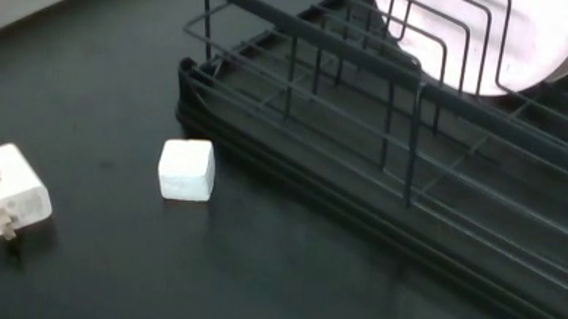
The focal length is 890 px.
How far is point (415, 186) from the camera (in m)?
0.66
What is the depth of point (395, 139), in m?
0.68
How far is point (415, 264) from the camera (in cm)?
61.3
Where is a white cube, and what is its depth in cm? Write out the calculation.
Position in the image: (186, 161)
Edge pixels: (186, 141), (186, 199)
Span in the image = 199 - 141 = 58 px
Physical span: about 4.2 cm
Distance = focal length * physical span / span in the image = 890 * 4.2 / 58 = 64.4 cm
